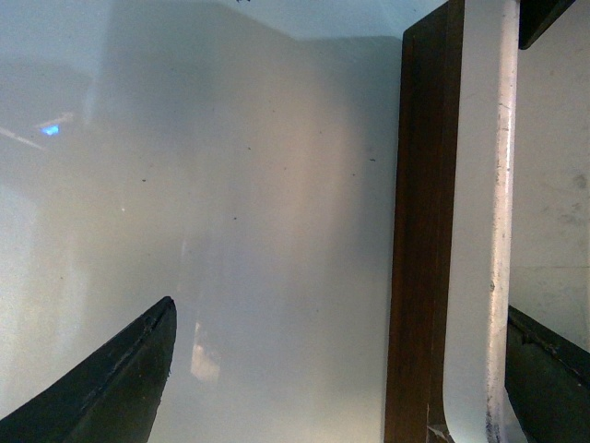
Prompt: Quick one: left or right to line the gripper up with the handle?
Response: right

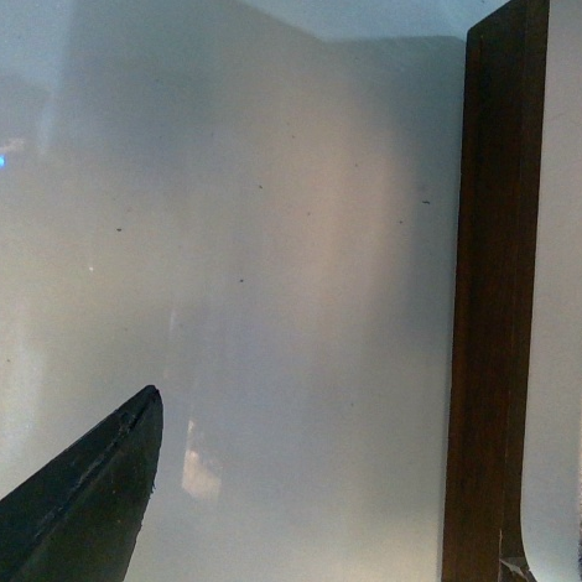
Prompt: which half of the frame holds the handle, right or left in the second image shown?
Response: right

